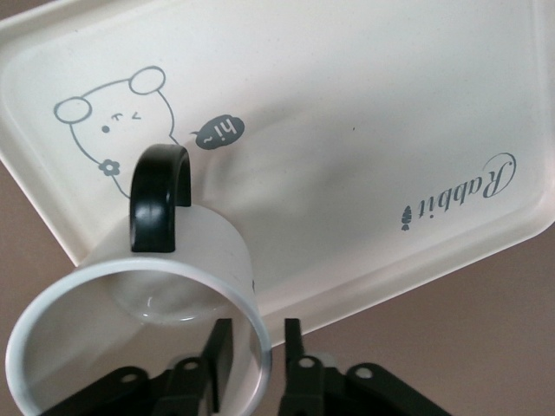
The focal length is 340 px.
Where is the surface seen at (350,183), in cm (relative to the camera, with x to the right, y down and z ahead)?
(4.3, -1.8, 20.7)

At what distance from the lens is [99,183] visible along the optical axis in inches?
7.26

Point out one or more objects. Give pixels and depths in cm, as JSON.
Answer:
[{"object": "thin black loop handle", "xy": [160, 208], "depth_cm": 12.1}]

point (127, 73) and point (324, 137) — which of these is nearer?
point (127, 73)

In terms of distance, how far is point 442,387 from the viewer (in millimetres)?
277

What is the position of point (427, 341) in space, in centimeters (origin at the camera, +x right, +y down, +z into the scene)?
(11.4, 10.1, 25.9)

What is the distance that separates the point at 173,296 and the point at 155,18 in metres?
0.15

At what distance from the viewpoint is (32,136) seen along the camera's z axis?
172 millimetres

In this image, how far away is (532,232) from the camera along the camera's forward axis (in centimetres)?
23.7

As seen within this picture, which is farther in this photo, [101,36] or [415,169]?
[415,169]

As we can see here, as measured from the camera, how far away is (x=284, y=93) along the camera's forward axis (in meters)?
0.18

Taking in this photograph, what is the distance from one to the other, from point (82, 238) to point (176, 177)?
0.10 metres

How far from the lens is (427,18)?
183 millimetres

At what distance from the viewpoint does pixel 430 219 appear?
224 mm

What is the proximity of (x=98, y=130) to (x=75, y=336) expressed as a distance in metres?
0.10

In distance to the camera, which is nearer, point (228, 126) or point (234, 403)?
point (234, 403)

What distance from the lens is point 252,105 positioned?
0.18 m

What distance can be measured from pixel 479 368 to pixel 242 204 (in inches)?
9.61
